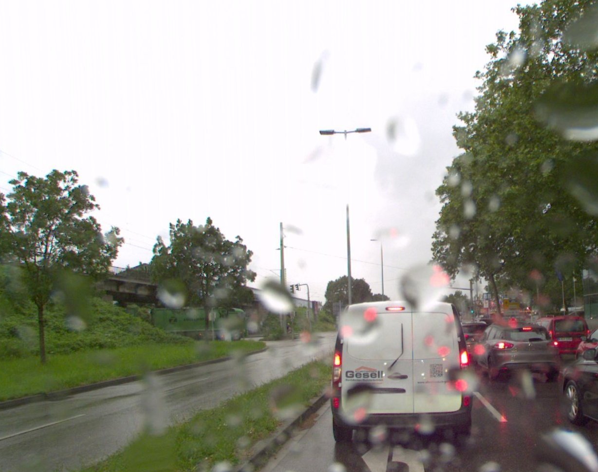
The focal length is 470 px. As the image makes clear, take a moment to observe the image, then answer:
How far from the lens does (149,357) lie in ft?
76.1

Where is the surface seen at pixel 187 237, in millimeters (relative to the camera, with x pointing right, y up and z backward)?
(-6938, -292, -34464)

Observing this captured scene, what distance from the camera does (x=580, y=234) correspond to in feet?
70.2

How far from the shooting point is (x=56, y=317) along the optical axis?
30739 mm

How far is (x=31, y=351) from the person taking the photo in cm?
2319

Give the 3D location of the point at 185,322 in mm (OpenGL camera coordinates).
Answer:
(-11487, -9395, -53526)

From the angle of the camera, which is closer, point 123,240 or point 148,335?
point 123,240

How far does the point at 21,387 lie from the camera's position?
1411 cm

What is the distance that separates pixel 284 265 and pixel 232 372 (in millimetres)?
37386

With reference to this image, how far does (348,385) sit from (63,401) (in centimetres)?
1187

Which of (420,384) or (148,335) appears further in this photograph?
(148,335)

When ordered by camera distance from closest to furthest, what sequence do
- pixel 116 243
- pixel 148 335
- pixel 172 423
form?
pixel 172 423 < pixel 116 243 < pixel 148 335

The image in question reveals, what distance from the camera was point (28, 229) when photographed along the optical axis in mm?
18520

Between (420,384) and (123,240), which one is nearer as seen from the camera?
(420,384)

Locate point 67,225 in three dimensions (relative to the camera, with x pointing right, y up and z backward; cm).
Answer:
(-809, 18, -1995)

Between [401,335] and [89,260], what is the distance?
55.7ft

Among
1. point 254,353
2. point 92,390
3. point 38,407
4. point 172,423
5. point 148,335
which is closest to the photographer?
point 172,423

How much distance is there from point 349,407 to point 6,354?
68.1 feet

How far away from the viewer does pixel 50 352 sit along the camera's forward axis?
2418 centimetres

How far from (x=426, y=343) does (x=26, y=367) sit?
18.3m

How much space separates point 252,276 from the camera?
3348cm

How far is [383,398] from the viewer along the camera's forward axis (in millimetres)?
5249

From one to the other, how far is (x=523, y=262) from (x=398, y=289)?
28318 mm
